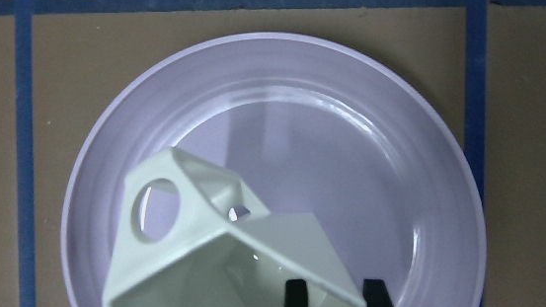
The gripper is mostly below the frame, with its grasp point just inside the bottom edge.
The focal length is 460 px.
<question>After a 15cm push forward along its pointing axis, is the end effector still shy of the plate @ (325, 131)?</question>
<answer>No</answer>
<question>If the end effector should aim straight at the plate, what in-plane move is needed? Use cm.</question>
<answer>left: 0.2, up: 5.3</answer>
